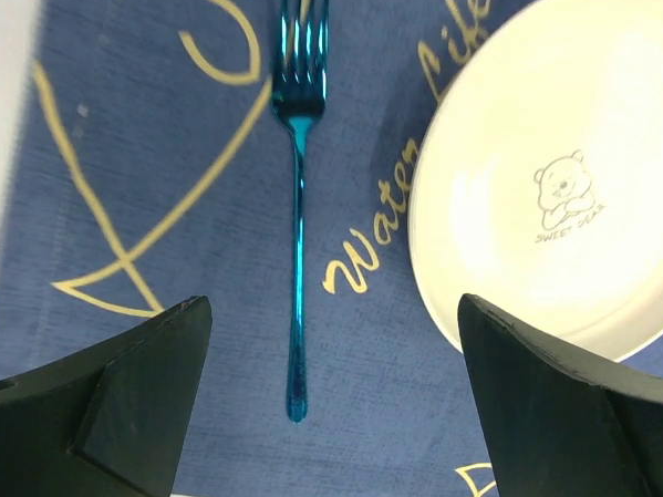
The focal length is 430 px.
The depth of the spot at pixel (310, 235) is 0.21 meters.
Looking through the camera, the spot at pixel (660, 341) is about 0.28 meters away.
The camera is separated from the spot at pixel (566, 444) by 0.08 meters.
